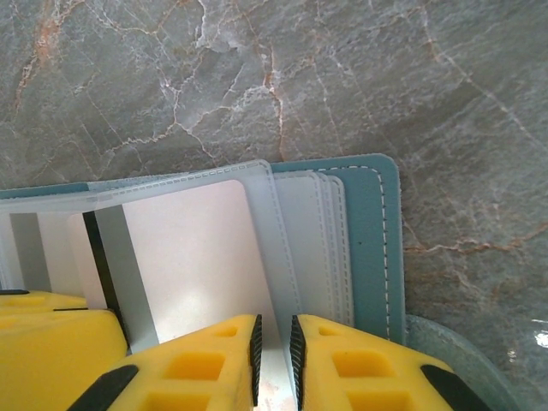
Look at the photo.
Question: Depth reading at the spot at pixel (x=205, y=147)?
(A) 16 cm
(B) 25 cm
(C) 6 cm
(D) 10 cm
Answer: D

Question: Tell me the distance from the viewpoint to the spot at pixel (x=26, y=133).
(A) 24 cm
(B) 13 cm
Answer: B

Question: The spot at pixel (x=28, y=371) — depth?
(A) 2 cm
(B) 3 cm
(C) 7 cm
(D) 16 cm
Answer: C

Question: Judging from the image, how far is the spot at pixel (x=28, y=371) from the spot at pixel (x=205, y=147)?
(A) 15 cm
(B) 32 cm
(C) 70 cm
(D) 7 cm
Answer: D

Question: Checking: how far is the spot at pixel (x=284, y=101) from the spot at pixel (x=267, y=135) (cm)?
Answer: 1 cm

